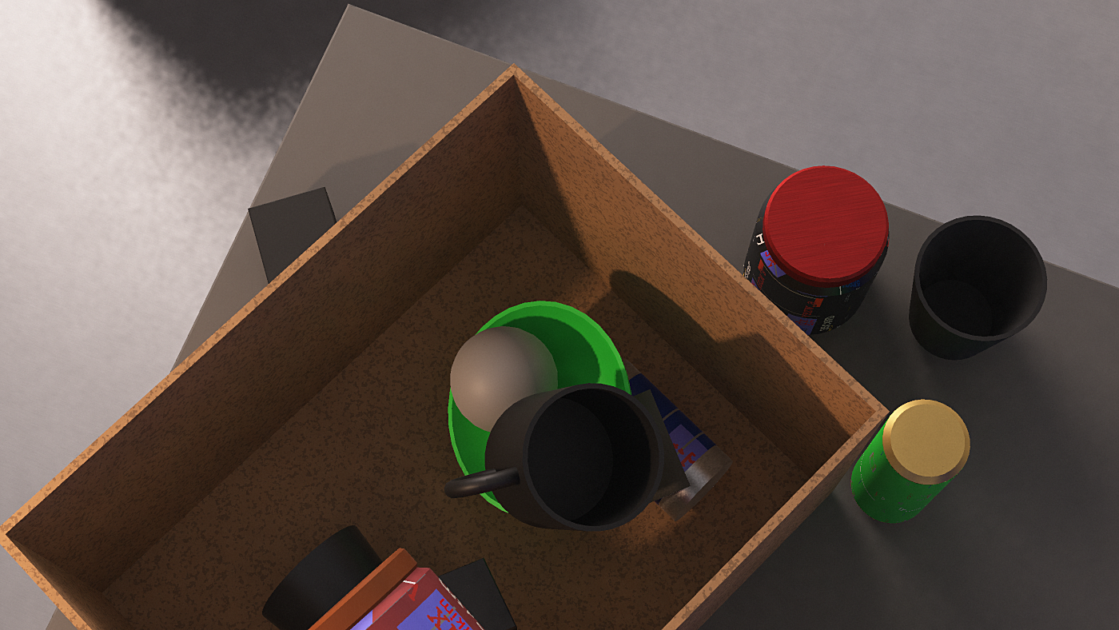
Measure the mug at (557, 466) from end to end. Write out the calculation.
True size ≈ 8.8 cm
Edges: (537, 527), (587, 383)
Size in pixels = √((587 − 537)² + (527 − 383)²) = 152 px
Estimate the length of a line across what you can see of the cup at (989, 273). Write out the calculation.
True size ≈ 9.3 cm
Edges: (909, 314), (1037, 250)
Size in pixels = √((1037 − 909)² + (314 − 250)²) = 143 px
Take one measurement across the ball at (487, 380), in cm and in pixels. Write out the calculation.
True size ≈ 6.6 cm
Edges: (455, 401), (543, 344)
Size in pixels = √((543 − 455)² + (401 − 344)²) = 105 px
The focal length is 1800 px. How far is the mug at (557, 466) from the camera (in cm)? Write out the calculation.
Depth = focal length × true size / size in pixels = 1800 × 8.8 / 152 = 104.2 cm
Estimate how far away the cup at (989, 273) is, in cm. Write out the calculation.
Depth = focal length × true size / size in pixels = 1800 × 9.3 / 143 = 117.1 cm
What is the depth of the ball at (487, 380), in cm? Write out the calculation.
Depth = focal length × true size / size in pixels = 1800 × 6.6 / 105 = 113.1 cm
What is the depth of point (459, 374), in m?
1.13
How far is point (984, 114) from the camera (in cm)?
229.3
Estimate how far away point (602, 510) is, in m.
1.07
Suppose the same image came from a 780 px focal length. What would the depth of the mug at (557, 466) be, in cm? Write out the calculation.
Depth = focal length × true size / size in pixels = 780 × 8.8 / 152 = 45.2 cm
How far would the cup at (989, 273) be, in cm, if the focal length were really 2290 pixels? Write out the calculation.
Depth = focal length × true size / size in pixels = 2290 × 9.3 / 143 = 148.9 cm
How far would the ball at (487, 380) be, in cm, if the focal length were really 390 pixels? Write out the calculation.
Depth = focal length × true size / size in pixels = 390 × 6.6 / 105 = 24.5 cm
